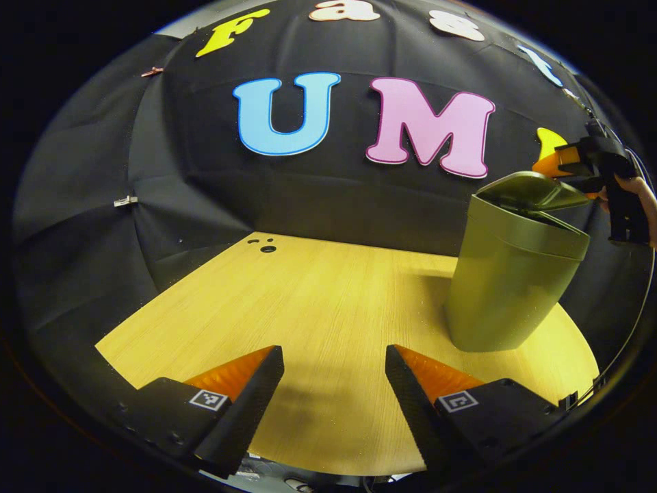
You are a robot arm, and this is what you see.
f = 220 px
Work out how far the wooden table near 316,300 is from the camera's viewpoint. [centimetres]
About 48.0 cm.

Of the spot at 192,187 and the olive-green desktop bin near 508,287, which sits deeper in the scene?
The spot at 192,187.

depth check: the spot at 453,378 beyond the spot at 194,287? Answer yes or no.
No.

